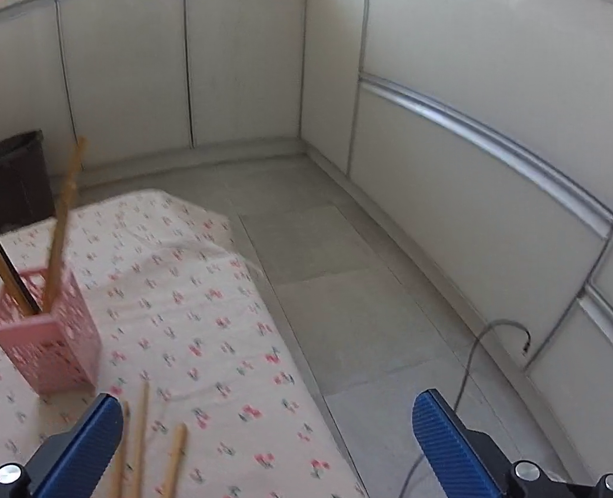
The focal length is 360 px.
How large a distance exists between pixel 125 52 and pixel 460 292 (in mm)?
1151

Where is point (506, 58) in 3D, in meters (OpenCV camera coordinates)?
(0.334, -0.322, 0.472)

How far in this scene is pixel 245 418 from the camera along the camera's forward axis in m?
0.277

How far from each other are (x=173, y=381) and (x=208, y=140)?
3.597 feet

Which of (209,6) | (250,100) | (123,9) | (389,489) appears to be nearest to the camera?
(389,489)

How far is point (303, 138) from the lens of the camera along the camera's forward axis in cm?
134.3

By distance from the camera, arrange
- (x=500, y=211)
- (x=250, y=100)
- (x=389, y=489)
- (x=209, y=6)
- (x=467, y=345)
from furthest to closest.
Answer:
(x=250, y=100) → (x=209, y=6) → (x=467, y=345) → (x=500, y=211) → (x=389, y=489)

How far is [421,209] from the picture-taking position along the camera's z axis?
0.789 metres

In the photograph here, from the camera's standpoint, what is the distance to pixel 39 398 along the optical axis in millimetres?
256

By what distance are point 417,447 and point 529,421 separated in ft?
0.853

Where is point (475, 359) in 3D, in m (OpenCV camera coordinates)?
(0.359, 0.218, 0.674)

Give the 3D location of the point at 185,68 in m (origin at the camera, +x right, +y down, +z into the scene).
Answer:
(-0.376, -0.608, 1.046)

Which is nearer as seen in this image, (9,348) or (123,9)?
(9,348)

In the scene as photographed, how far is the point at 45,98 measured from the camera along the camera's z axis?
2.883 feet

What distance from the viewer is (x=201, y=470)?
0.234 m

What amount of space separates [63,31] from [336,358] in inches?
47.47

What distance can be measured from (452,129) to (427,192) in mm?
160

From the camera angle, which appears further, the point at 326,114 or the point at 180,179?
the point at 180,179

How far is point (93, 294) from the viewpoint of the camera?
1.208 feet

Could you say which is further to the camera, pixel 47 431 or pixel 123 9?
pixel 123 9

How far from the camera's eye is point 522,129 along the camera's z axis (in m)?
0.486

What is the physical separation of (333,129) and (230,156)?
424mm

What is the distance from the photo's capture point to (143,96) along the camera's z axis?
104.1cm
